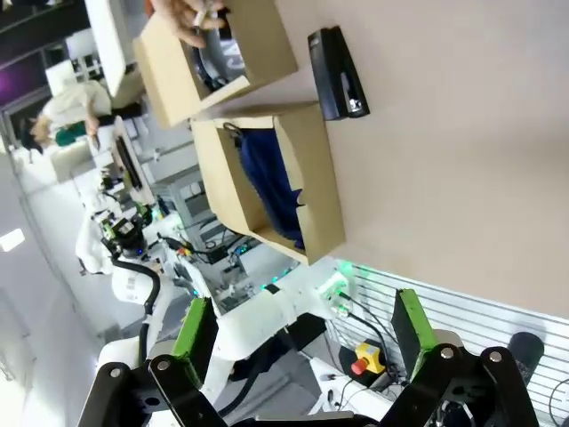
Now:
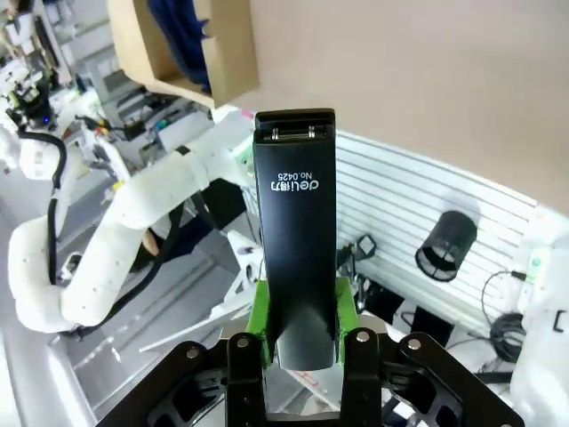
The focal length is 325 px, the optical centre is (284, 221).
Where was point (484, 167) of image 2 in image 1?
[542, 305]
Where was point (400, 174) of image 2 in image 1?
[473, 305]
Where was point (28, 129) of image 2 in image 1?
[121, 257]
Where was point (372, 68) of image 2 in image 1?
[445, 231]
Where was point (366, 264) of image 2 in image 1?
hidden
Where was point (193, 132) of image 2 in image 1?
[274, 258]
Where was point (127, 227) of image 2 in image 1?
[221, 358]
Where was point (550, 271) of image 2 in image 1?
out of view
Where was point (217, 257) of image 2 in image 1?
[294, 375]
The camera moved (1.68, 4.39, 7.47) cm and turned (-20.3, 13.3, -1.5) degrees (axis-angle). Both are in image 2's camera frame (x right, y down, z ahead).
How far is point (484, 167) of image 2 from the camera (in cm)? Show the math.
Same point in image 1: (542, 305)
Lens distortion: too large to triangulate
Depth ≈ 29.0 cm
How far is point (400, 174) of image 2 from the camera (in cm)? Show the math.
Same point in image 1: (473, 305)
Lens distortion: too large to triangulate
Depth ≈ 57.0 cm
